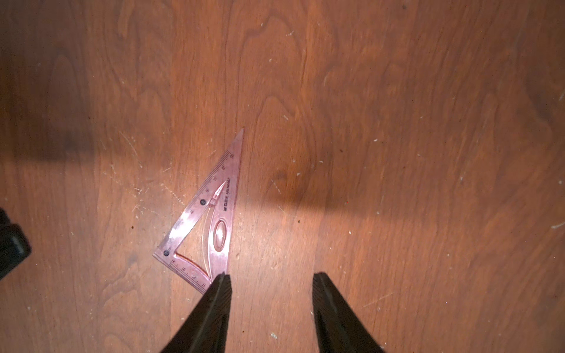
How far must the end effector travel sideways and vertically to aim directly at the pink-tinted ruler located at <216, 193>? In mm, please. 43 millimeters to the left / 12 millimeters up
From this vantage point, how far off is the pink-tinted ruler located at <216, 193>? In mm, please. 144 millimeters
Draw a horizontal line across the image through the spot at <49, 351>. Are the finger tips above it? yes
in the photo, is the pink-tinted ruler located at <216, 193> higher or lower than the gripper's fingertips higher
